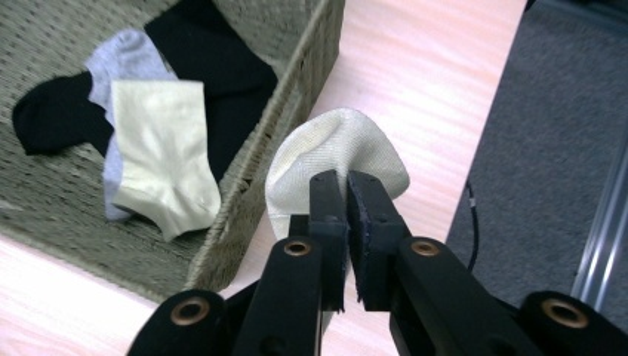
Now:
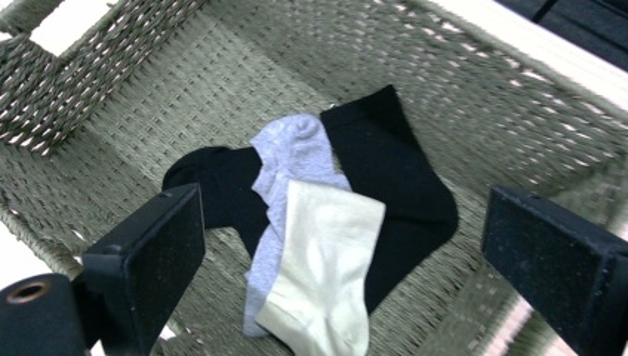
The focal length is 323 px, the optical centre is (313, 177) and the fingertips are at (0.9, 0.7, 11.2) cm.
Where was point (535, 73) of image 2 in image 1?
out of view
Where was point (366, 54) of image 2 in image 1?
out of view
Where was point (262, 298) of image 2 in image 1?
[117, 187]
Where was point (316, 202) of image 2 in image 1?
[141, 93]
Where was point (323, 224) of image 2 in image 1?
[153, 111]
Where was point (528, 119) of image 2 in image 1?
out of view
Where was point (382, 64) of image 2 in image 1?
out of view
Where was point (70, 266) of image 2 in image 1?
out of view
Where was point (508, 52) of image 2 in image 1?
out of view
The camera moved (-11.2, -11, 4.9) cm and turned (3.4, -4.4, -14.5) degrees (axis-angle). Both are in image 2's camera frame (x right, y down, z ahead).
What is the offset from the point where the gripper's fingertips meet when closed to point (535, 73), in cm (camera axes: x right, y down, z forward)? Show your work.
In image 1: out of view, so can't triangulate
Depth ≈ 18.6 cm
Right of the camera ≈ 12.9 cm
Down from the camera ≈ -6.1 cm
From the fingertips = (right, down, depth) - fingertips = (12.9, -6.1, 18.6) - (0.9, 0.7, 11.2) = (12.0, -6.8, 7.4) cm
Between the fingers? no
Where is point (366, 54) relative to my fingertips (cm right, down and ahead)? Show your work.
In image 1: out of view, so can't triangulate
Depth ≈ 27.5 cm
Right of the camera = (x - centre x) × depth / focal length = (366 - 313) × 27.5 / 323 = 4.5 cm
Down from the camera = (y - centre y) × depth / focal length = (54 - 177) × 27.5 / 323 = -10.5 cm
From the fingertips = (right, down, depth) - fingertips = (4.5, -10.5, 27.5) - (0.9, 0.7, 11.2) = (3.6, -11.2, 16.3) cm
Between the fingers? no
